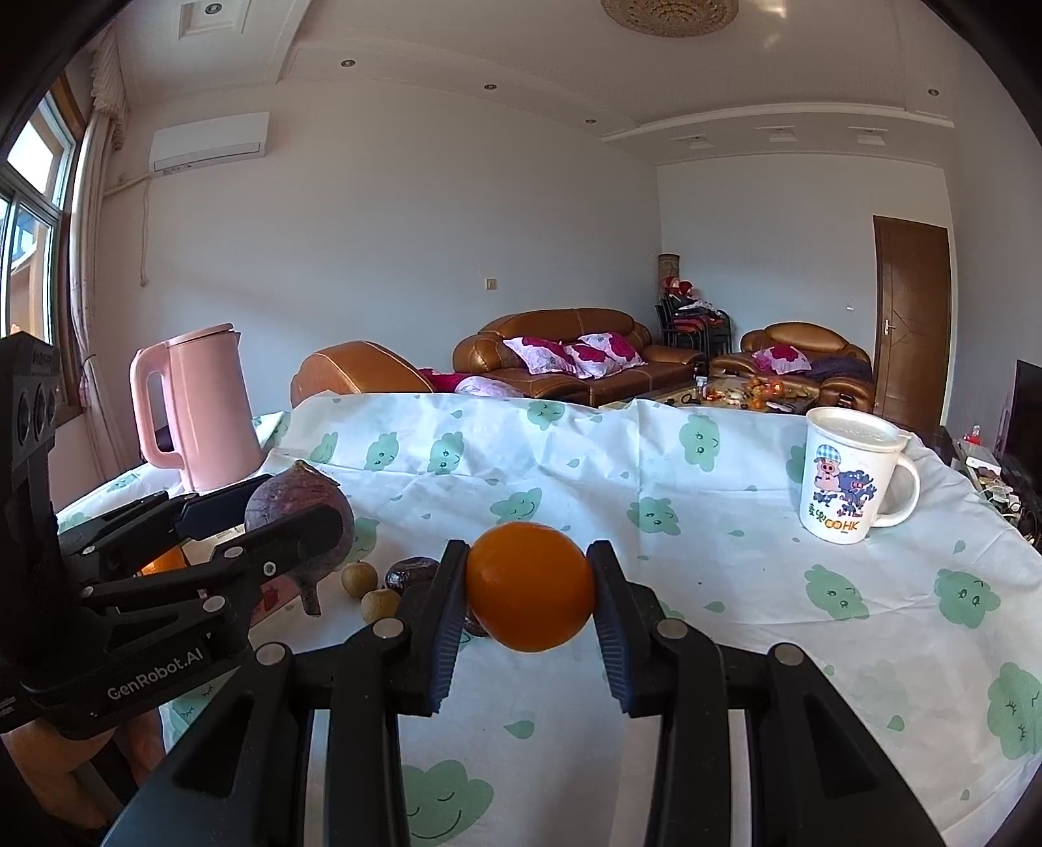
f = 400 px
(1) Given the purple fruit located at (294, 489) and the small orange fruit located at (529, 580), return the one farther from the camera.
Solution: purple fruit
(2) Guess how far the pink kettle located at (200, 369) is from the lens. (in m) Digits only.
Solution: 0.386
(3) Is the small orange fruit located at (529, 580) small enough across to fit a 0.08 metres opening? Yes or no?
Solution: yes
